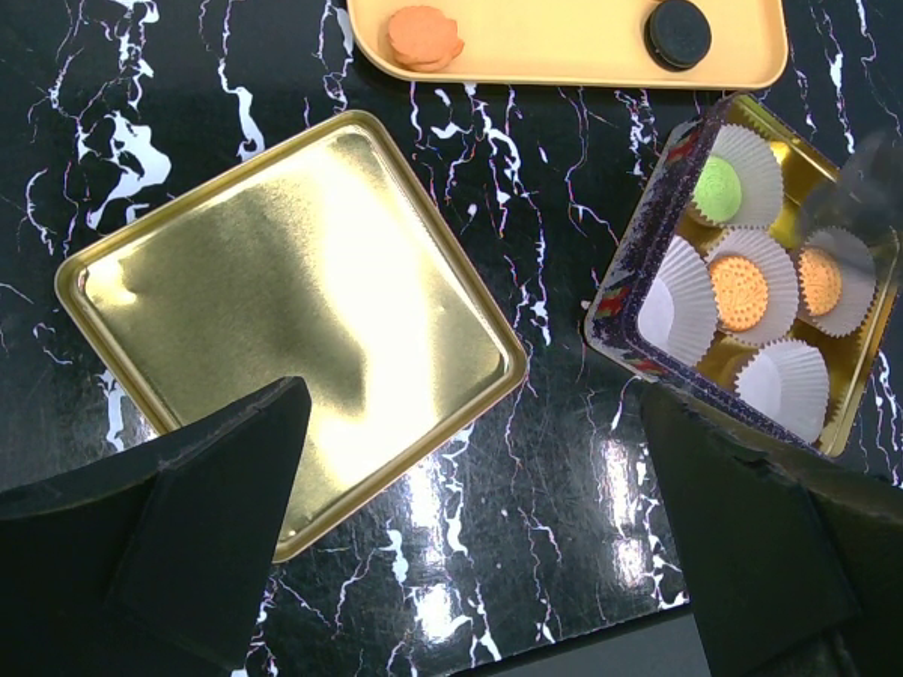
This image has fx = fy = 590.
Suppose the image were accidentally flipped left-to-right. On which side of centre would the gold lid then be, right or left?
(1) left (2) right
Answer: (2)
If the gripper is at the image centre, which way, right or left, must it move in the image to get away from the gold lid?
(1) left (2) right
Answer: (2)
